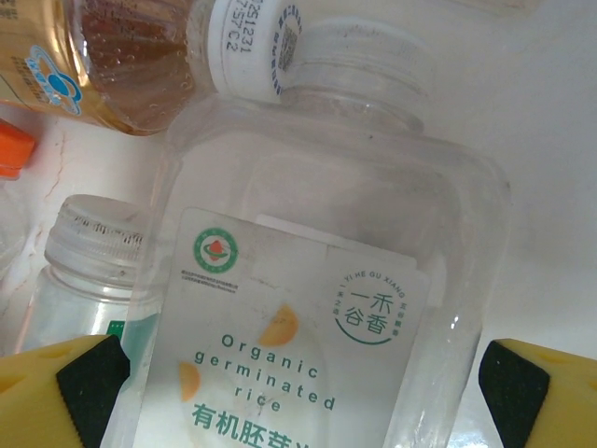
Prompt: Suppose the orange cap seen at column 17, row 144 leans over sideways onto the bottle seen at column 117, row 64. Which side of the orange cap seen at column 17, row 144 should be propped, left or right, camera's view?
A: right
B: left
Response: A

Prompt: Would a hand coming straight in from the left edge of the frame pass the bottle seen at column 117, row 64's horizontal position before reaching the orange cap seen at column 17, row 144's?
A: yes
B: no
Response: B

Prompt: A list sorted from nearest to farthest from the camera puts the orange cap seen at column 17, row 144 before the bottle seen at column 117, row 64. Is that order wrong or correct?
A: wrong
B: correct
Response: A

